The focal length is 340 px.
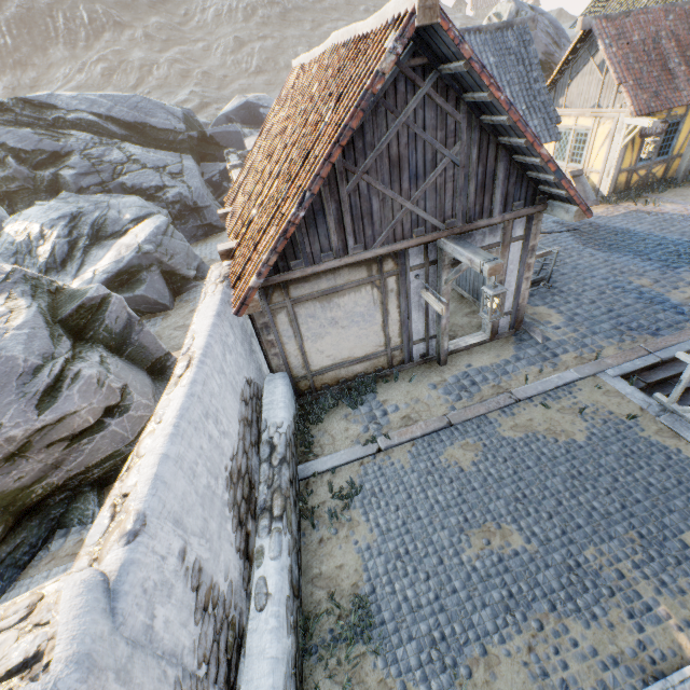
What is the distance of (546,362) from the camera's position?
740 cm

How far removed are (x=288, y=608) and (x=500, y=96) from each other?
6.81 m

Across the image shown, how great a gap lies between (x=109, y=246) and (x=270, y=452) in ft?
36.8

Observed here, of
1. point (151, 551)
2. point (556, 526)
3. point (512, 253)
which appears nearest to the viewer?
point (151, 551)

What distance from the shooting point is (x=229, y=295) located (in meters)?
5.77

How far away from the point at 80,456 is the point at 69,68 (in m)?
81.4

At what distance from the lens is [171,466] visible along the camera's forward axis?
3.12 m

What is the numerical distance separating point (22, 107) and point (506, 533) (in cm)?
2659

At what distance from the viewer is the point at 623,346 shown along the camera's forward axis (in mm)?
7434

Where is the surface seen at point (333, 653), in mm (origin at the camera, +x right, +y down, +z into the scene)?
(-133, 3641, 4066)

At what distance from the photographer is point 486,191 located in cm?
581

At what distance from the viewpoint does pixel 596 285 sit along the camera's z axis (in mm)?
9398

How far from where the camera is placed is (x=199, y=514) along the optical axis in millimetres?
3430

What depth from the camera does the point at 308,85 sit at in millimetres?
6836

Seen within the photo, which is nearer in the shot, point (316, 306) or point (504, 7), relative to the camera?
point (316, 306)

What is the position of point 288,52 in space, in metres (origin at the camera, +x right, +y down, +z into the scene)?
(-9.96, -51.49, 60.69)

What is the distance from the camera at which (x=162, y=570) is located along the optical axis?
2.68 m

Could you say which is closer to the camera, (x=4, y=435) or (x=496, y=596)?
(x=496, y=596)

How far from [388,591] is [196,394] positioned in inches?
141

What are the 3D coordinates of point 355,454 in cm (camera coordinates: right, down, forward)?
(19, 198, 625)

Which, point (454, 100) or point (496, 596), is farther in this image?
point (454, 100)

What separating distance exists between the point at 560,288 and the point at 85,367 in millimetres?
11194

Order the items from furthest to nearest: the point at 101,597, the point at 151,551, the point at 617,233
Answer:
the point at 617,233 > the point at 151,551 > the point at 101,597
